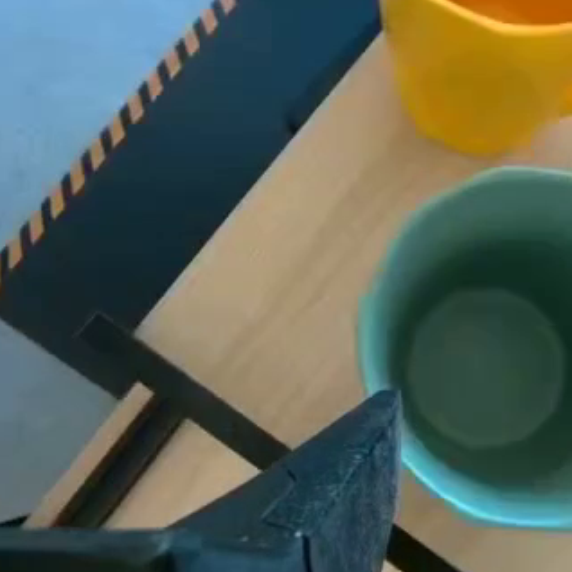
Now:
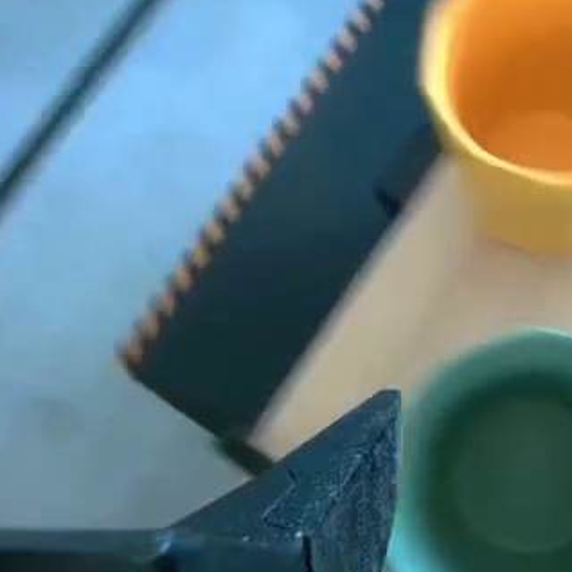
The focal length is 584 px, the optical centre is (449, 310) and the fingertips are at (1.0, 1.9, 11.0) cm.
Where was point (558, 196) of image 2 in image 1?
[505, 55]
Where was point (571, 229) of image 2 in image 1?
[507, 114]
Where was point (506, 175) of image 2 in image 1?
[457, 20]
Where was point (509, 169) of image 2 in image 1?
[462, 14]
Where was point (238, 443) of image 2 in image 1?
[123, 336]
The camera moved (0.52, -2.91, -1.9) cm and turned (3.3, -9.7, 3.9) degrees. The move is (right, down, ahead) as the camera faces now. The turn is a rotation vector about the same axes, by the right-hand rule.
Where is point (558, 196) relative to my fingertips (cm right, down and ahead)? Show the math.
Same point in image 1: (505, 55)
Lens distortion: small
Without the rotation = (505, 55) rotated by (-3.3, 9.7, -3.9) degrees = (588, 81)
Disparity in y = 81 − 196 = -115 px
Pixels from centre = 81 − 310 = -229 px
Depth = (focal length × move down − pixels from centre × move ahead) ÷ disparity = (584 × (-2.91) − (-229) × (-1.9)) ÷ (-115) = (-1699.44 − 435.1) ÷ (-115) = -2134.54 ÷ (-115) = 18.6 cm
Right of the camera = (x − centre x) × depth ÷ focal length = (558 − 449) × 18.6 ÷ 584 = 3.5 cm
Down from the camera = (y − centre y) × depth ÷ focal length = (196 − 310) × 18.6 ÷ 584 = -3.6 cm
From the fingertips = (right, down, depth) − fingertips = (3.5, -3.6, 18.6) − (1.0, 1.9, 11.0) = (2.5, -5.5, 7.6) cm
Between the fingers? no
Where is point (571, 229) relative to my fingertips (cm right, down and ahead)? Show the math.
Same point in image 1: (507, 114)
Lens distortion: small
Without the rotation = (507, 114) rotated by (-3.3, 9.7, -3.9) degrees = (595, 139)
Disparity in y = 139 − 229 = -90 px
Pixels from centre = 139 − 310 = -171 px
Depth = (focal length × move down − pixels from centre × move ahead) ÷ disparity = (584 × (-2.91) − (-171) × (-1.9)) ÷ (-90) = (-1699.44 − 324.9) ÷ (-90) = -2024.34 ÷ (-90) = 22.5 cm
Right of the camera = (x − centre x) × depth ÷ focal length = (571 − 449) × 22.5 ÷ 584 = 4.7 cm
Down from the camera = (y − centre y) × depth ÷ focal length = (229 − 310) × 22.5 ÷ 584 = -3.1 cm
From the fingertips = (right, down, depth) − fingertips = (4.7, -3.1, 22.5) − (1.0, 1.9, 11.0) = (3.7, -5.0, 11.5) cm
Between the fingers? no
